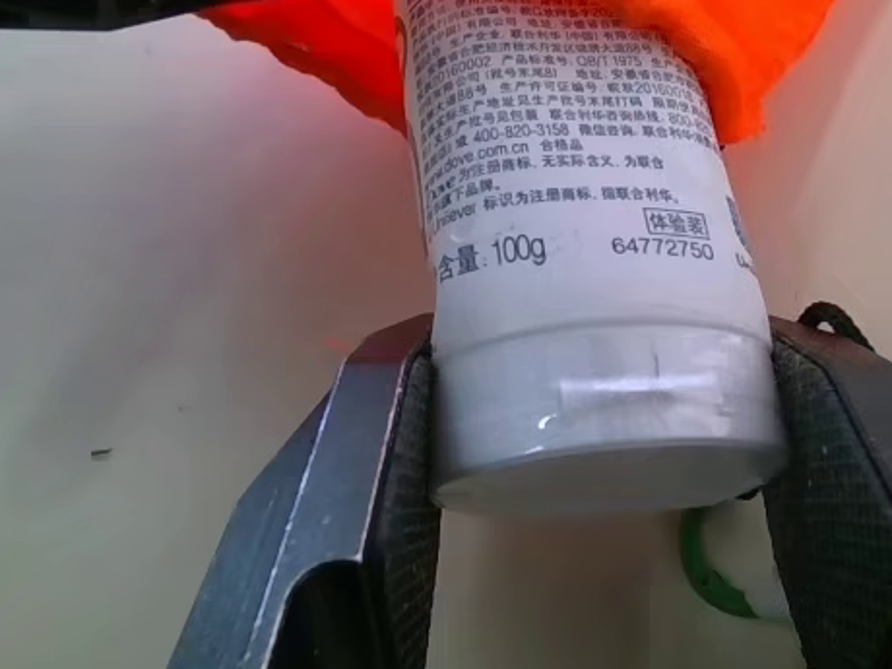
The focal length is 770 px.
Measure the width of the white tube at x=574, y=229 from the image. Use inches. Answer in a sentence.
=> The true width of the white tube at x=574, y=229 is 1.4 in.
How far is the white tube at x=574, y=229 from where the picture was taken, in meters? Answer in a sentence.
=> Seen from the camera, the white tube at x=574, y=229 lies at a depth of 0.076 m.
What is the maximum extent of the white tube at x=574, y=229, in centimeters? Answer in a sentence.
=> End to end, the white tube at x=574, y=229 spans about 5.8 cm.
